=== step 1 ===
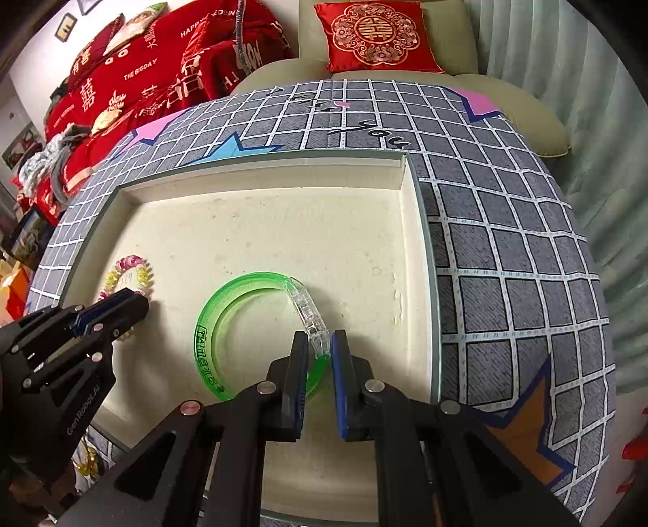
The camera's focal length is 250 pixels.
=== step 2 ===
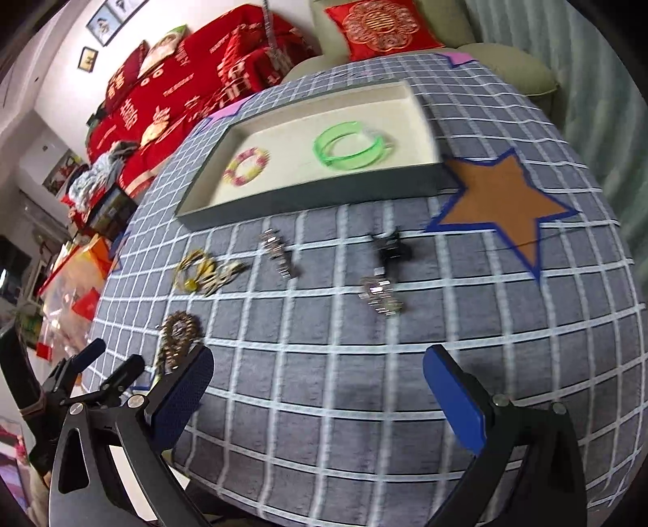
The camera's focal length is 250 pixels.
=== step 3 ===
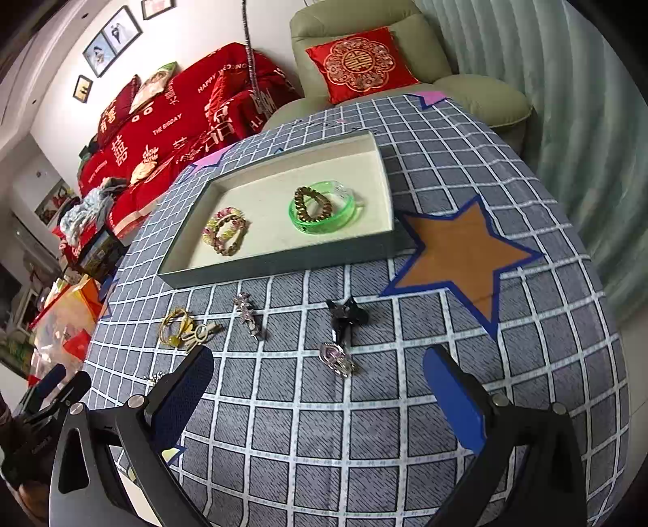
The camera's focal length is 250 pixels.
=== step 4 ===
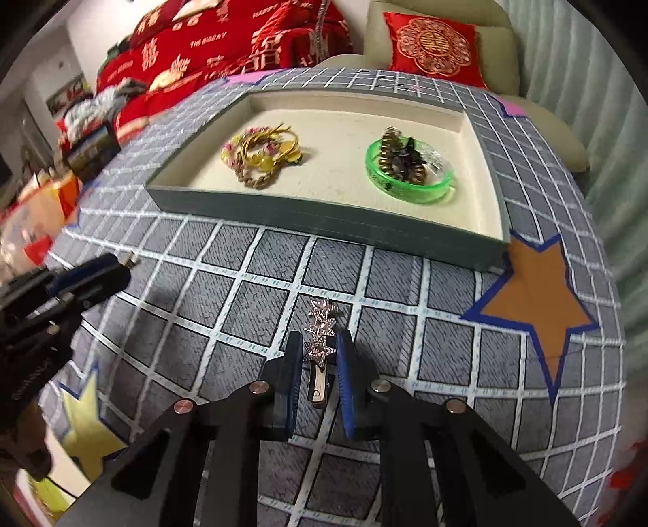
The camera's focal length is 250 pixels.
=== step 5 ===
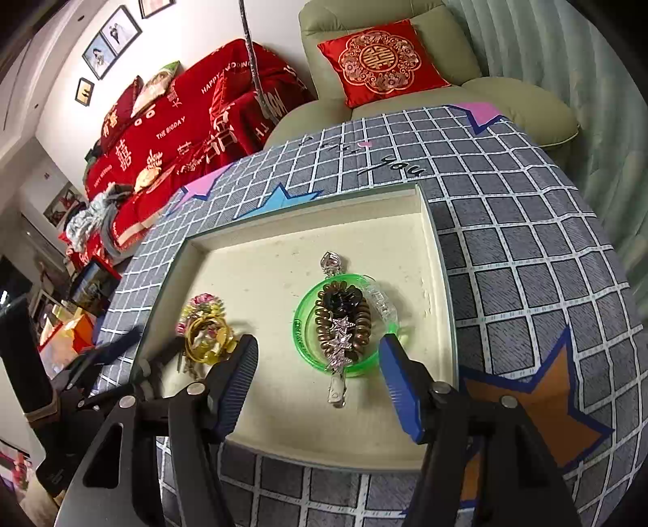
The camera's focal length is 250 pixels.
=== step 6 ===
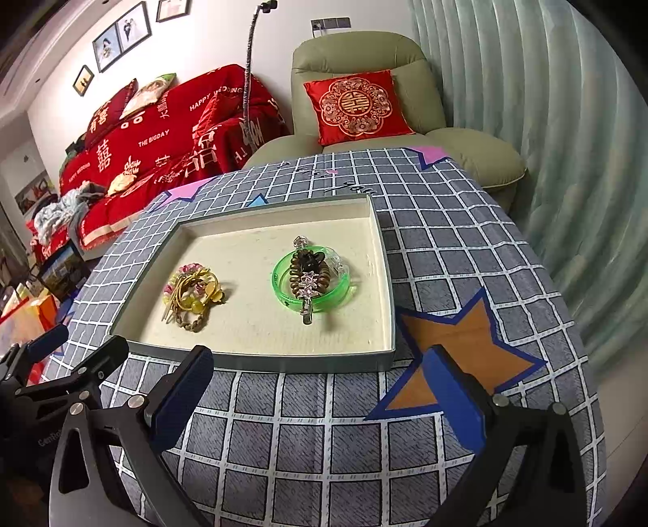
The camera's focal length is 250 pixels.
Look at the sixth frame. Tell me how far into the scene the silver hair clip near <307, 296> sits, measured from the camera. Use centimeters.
The camera is separated from the silver hair clip near <307, 296> by 21.5 centimetres.
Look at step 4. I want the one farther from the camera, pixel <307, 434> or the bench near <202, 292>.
Between pixel <307, 434> and the bench near <202, 292>, the greater distance from the camera belongs to the bench near <202, 292>.
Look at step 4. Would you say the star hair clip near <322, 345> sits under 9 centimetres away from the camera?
No
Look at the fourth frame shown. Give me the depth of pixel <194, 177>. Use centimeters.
The estimated depth of pixel <194, 177> from the camera is 22.5 centimetres.
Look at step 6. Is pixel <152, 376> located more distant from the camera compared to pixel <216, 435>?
Yes
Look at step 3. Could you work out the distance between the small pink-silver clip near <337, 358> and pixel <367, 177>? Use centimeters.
The small pink-silver clip near <337, 358> and pixel <367, 177> are 22.7 centimetres apart.
